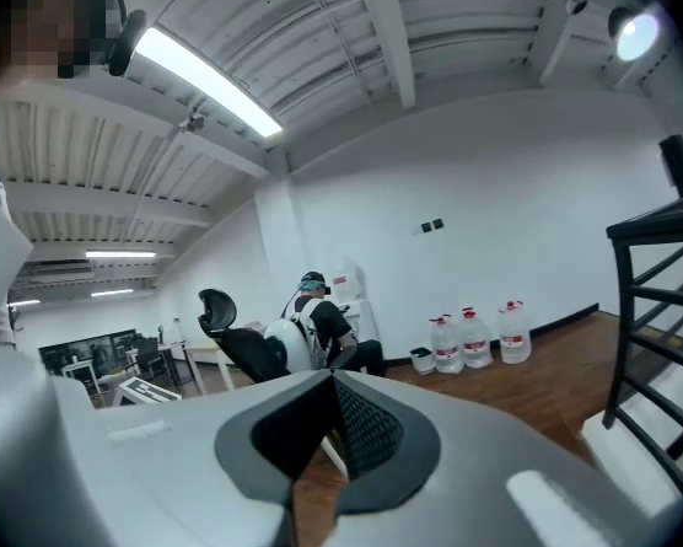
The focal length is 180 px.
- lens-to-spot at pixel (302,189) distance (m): 2.2
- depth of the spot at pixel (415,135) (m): 1.6
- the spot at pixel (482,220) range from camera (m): 1.5
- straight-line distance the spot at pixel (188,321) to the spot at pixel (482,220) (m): 5.3
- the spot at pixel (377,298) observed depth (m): 1.9
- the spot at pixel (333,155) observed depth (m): 2.0
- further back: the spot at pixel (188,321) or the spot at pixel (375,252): spot at pixel (188,321)
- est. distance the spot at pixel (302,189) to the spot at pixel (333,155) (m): 0.6
